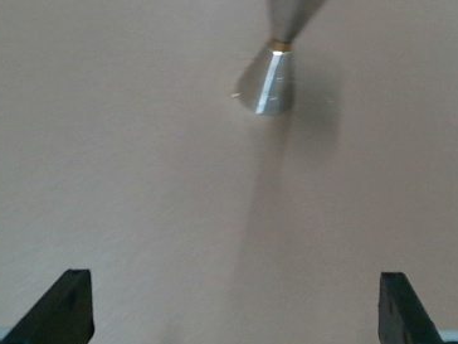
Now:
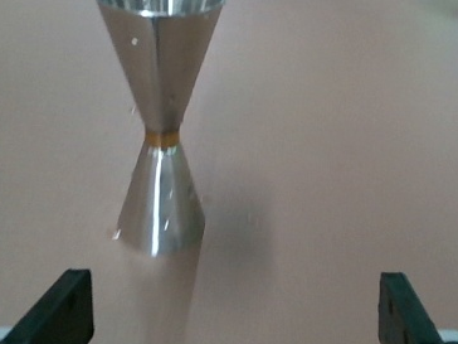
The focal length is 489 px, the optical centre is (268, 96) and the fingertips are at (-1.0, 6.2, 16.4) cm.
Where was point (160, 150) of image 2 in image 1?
[279, 52]
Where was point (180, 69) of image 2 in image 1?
[308, 13]
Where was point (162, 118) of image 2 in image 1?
[286, 35]
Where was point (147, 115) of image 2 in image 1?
[276, 31]
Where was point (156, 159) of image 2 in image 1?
[275, 56]
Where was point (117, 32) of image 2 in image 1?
out of view
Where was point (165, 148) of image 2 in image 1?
[283, 51]
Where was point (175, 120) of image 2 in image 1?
[294, 36]
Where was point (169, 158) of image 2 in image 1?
[283, 57]
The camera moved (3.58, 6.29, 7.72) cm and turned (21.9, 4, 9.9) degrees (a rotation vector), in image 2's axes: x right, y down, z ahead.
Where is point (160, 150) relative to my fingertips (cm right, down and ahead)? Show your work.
Same point in image 1: (279, 52)
Lens distortion: small
Corrected for the turn = (279, 52) rotated by (-21.9, -4, -9.9) degrees = (253, 244)
Shift in y = 244 - 150 = 94 px
Pixels from centre = 244 - 96 = 148 px
Depth = (focal length × move down - pixels from centre × move ahead) / shift = (489 × 6.29 - 148 × 7.72) / 94 = (3075.81 - 1142.56) / 94 = 1933.25 / 94 = 20.6 cm
Right of the camera = (x - centre x) × depth / focal length = (160 - 268) × 20.6 / 489 = -4.5 cm
Down from the camera = (y - centre y) × depth / focal length = (150 - 96) × 20.6 / 489 = 2.3 cm
Offset = (right, down, depth) - fingertips = (-4.5, 2.3, 20.6) - (-1.0, 6.2, 16.4) = (-3.5, -3.9, 4.2) cm
Between the fingers? no
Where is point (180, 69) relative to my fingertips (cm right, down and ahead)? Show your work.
Same point in image 1: (308, 13)
Lens distortion: small
Corrected for the turn = (308, 13) rotated by (-21.9, -4, -9.9) degrees = (275, 199)
Shift in y = 199 - 69 = 130 px
Pixels from centre = 199 - 96 = 103 px
Depth = (focal length × move down - pixels from centre × move ahead) / shift = (489 × 6.29 - 103 × 7.72) / 130 = (3075.81 - 795.16) / 130 = 2280.65 / 130 = 17.5 cm
Right of the camera = (x - centre x) × depth / focal length = (180 - 268) × 17.5 / 489 = -3.1 cm
Down from the camera = (y - centre y) × depth / focal length = (69 - 96) × 17.5 / 489 = -1.0 cm
Offset = (right, down, depth) - fingertips = (-3.1, -1.0, 17.5) - (-1.0, 6.2, 16.4) = (-2.1, -7.2, 1.1) cm
Between the fingers? no
